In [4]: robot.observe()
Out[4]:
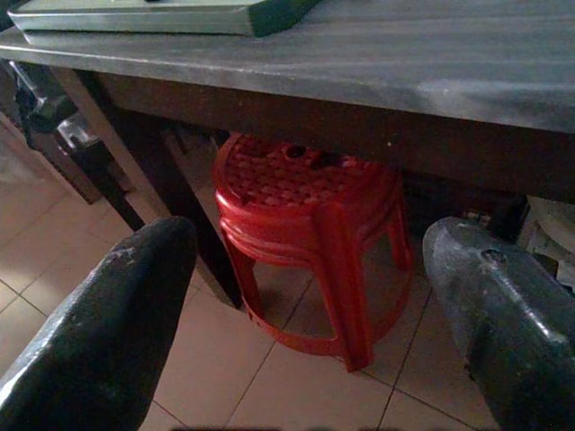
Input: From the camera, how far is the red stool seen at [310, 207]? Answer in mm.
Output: roughly 480 mm
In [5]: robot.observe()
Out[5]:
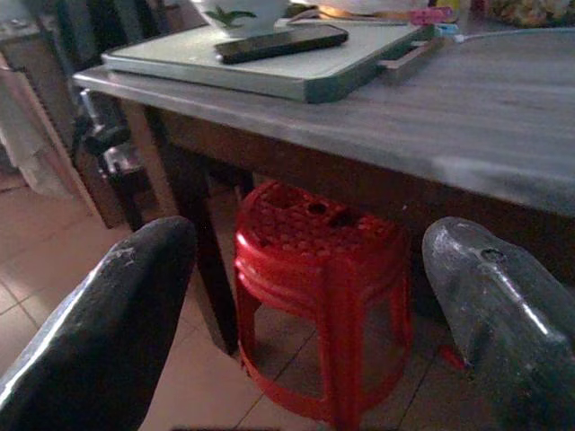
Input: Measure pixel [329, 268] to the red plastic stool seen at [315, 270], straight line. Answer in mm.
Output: roughly 20 mm
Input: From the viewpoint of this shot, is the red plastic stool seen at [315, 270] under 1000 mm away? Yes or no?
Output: yes
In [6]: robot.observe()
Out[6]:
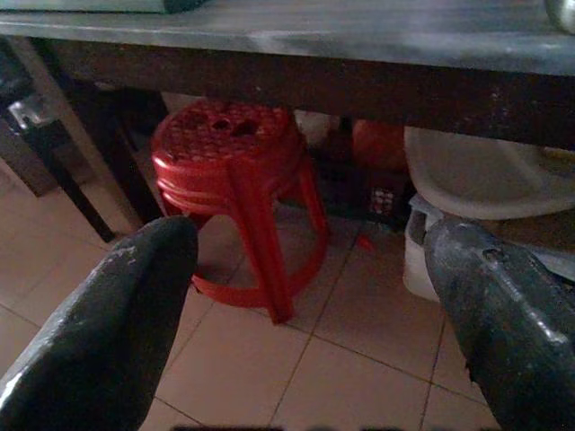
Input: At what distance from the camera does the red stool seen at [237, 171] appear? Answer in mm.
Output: roughly 616 mm
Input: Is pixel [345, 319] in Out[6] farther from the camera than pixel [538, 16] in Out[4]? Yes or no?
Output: yes
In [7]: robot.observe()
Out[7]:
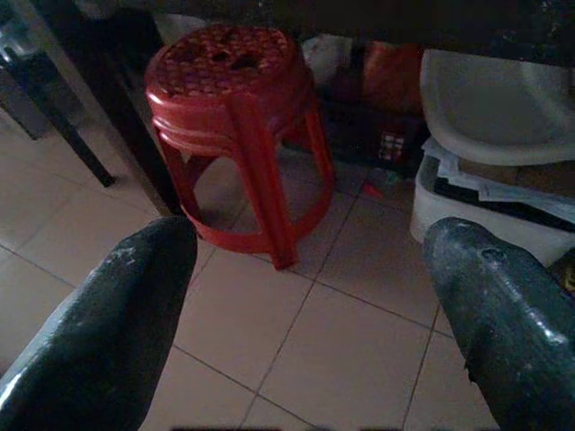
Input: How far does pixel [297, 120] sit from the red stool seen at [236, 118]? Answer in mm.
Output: roughly 117 mm
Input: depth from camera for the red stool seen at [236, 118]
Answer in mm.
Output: roughly 574 mm
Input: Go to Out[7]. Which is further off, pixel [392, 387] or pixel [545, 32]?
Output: pixel [392, 387]
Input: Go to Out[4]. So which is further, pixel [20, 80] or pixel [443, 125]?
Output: pixel [20, 80]
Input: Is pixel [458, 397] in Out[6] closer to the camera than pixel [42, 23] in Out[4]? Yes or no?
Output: no
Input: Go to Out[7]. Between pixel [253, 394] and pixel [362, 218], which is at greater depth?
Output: pixel [362, 218]
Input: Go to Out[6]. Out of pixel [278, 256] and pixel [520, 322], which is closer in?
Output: pixel [520, 322]
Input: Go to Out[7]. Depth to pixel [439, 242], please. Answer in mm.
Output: roughly 92 mm
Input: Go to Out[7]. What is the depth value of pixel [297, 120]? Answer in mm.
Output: roughly 639 mm
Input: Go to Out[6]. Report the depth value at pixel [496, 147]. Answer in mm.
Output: roughly 769 mm
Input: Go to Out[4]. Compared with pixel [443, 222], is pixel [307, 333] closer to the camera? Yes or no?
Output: no
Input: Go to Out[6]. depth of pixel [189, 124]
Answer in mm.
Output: roughly 717 mm
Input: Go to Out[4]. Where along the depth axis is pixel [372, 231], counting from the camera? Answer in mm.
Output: roughly 518 mm
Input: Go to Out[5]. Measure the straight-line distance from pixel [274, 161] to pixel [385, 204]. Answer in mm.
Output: roughly 135 mm
